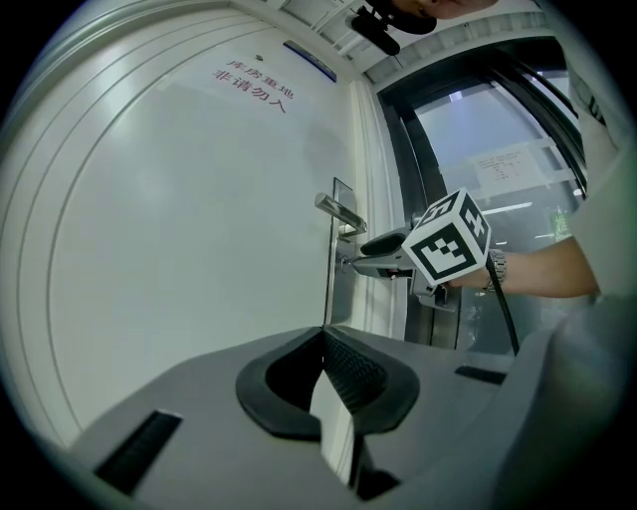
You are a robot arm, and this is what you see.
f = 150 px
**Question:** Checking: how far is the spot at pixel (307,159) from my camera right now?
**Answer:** Around 28.7cm.

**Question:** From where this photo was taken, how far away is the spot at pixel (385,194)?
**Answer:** Around 40.8cm.

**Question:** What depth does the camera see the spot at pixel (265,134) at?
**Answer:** Around 22.6cm.

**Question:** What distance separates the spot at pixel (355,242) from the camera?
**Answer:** Around 36.0cm.

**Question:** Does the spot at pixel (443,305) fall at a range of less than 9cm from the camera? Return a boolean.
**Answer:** False

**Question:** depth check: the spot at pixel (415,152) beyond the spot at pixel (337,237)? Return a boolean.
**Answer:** True

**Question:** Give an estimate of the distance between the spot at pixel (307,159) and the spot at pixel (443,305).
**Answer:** Around 36.5cm.

